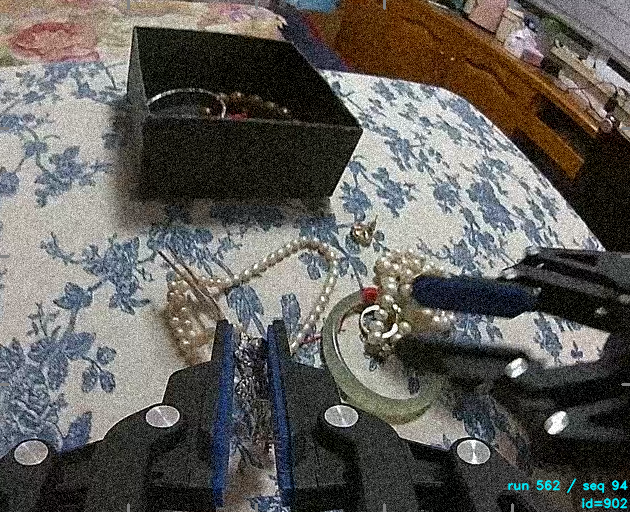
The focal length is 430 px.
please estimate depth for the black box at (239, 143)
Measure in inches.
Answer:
8.7 inches
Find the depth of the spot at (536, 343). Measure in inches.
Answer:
10.6 inches
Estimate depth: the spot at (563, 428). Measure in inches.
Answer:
4.5 inches
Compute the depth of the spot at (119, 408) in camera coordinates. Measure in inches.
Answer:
5.9 inches
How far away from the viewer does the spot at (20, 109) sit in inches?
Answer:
9.3 inches
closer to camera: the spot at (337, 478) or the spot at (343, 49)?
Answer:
the spot at (337, 478)
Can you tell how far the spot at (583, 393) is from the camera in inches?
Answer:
5.0 inches
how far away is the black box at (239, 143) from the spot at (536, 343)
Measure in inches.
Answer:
9.4 inches
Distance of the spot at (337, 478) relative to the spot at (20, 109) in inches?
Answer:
12.0 inches
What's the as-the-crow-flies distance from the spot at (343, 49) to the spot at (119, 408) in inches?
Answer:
81.2 inches
